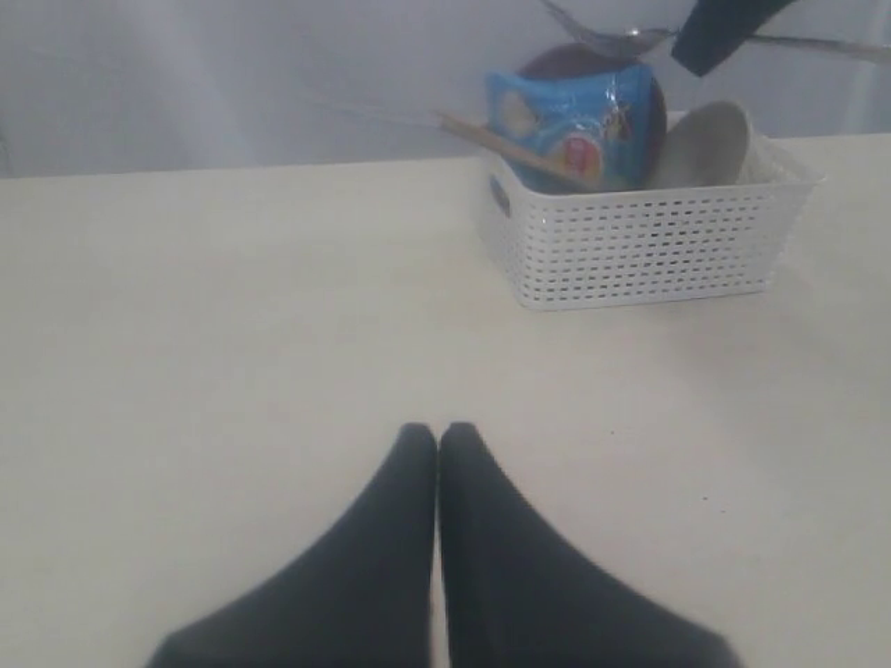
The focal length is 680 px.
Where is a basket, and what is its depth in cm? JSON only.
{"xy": [645, 247], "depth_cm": 45.0}
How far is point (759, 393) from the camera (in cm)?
41.0
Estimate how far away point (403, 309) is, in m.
0.464
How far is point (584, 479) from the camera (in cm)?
34.6
